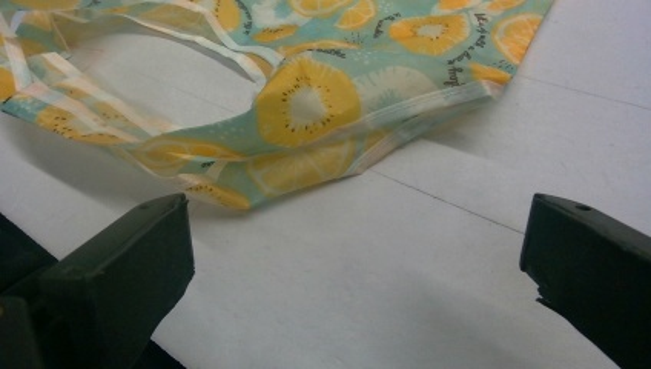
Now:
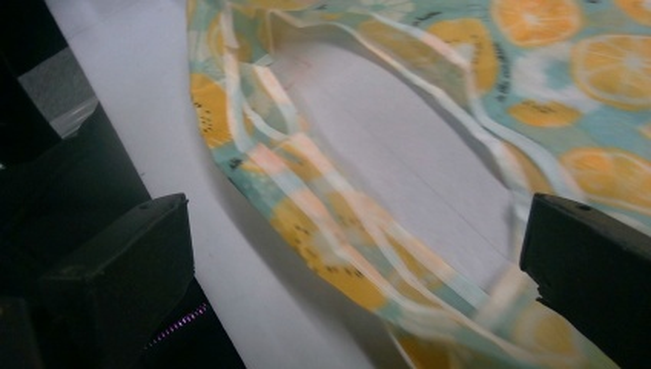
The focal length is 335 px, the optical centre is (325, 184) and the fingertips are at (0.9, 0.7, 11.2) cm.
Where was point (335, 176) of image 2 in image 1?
[104, 95]
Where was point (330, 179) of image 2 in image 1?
[98, 96]
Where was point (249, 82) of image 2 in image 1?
[40, 66]
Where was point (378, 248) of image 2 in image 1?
[139, 127]
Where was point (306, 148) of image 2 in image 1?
[77, 83]
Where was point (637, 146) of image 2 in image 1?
[333, 34]
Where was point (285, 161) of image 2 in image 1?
[57, 92]
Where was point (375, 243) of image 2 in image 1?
[137, 125]
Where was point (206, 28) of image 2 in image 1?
out of view
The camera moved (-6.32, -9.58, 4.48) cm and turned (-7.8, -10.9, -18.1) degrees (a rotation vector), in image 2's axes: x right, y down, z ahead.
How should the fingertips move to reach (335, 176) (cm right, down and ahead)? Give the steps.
In image 1: (104, 95)
Lens distortion: small
Corrected for the turn = (104, 95) rotated by (7.8, 10.9, 18.1) degrees = (218, 2)
Disparity in y = 2 - 176 = -174 px
Pixels from centre = 2 - 184 = -182 px
Depth = (focal length * move down - pixels from centre * move ahead) / disparity = (335 * (-9.58) - (-182) * 4.48) / (-174) = (-3209.3 - (-815.36)) / (-174) = -2393.94 / (-174) = 13.8 cm
Right of the camera = (x - centre x) * depth / focal length = (335 - 325) * 13.8 / 335 = 0.4 cm
Down from the camera = (y - centre y) * depth / focal length = (176 - 184) * 13.8 / 335 = -0.3 cm
From the fingertips = (right, down, depth) - fingertips = (0.4, -0.3, 13.8) - (0.9, 0.7, 11.2) = (-0.5, -1.0, 2.6) cm
Between the fingers? no
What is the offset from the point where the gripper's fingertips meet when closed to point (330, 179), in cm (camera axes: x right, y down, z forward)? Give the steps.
In image 1: (98, 96)
Lens distortion: small
Corrected for the turn = (98, 96) rotated by (7.8, 10.9, 18.1) degrees = (213, 1)
Disparity in y = 1 - 179 = -178 px
Pixels from centre = 1 - 184 = -183 px
Depth = (focal length * move down - pixels from centre * move ahead) / disparity = (335 * (-9.58) - (-183) * 4.48) / (-178) = (-3209.3 - (-819.84)) / (-178) = -2389.46 / (-178) = 13.4 cm
Right of the camera = (x - centre x) * depth / focal length = (330 - 325) * 13.4 / 335 = 0.2 cm
Down from the camera = (y - centre y) * depth / focal length = (179 - 184) * 13.4 / 335 = -0.2 cm
From the fingertips = (right, down, depth) - fingertips = (0.2, -0.2, 13.4) - (0.9, 0.7, 11.2) = (-0.7, -0.9, 2.2) cm
Between the fingers? no
